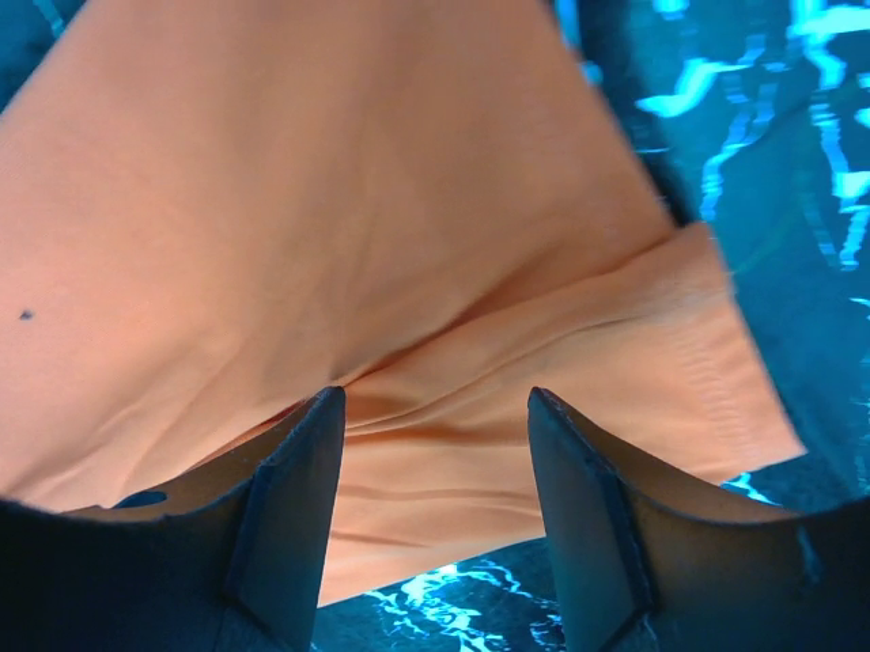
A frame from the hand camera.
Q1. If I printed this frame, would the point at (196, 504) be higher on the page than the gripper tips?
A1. no

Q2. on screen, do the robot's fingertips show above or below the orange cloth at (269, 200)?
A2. below

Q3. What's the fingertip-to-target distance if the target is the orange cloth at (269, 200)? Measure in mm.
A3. 70 millimetres

